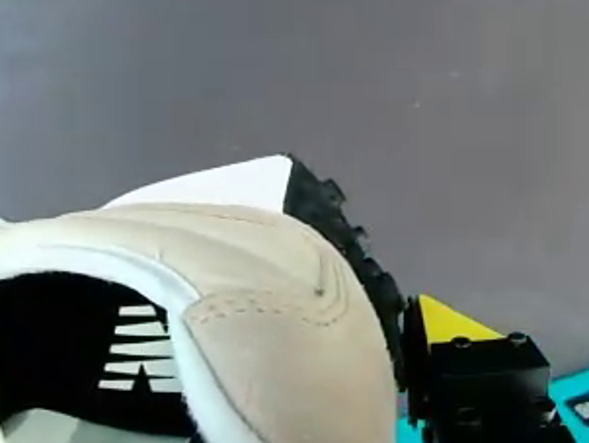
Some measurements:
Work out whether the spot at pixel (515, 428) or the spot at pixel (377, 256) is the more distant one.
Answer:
The spot at pixel (377, 256)
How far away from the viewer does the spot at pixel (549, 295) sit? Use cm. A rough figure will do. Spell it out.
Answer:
Thirty-six centimetres
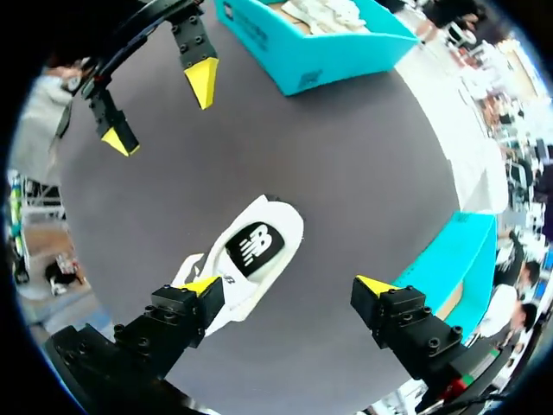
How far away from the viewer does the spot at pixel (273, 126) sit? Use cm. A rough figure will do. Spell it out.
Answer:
Twenty-seven centimetres
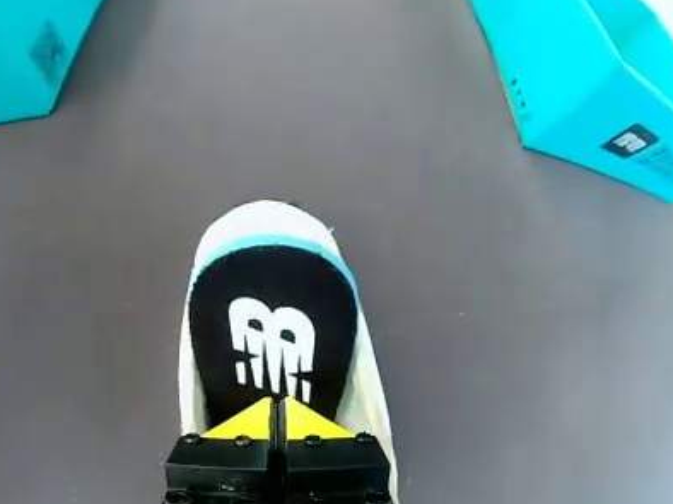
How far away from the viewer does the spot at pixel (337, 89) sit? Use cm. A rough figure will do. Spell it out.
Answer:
Twenty-six centimetres
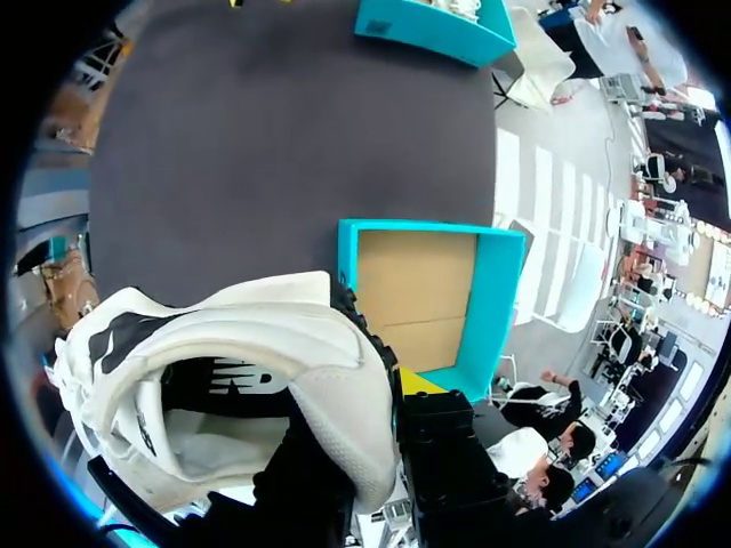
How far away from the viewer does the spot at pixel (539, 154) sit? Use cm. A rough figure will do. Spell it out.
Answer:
One hundred thirty-nine centimetres
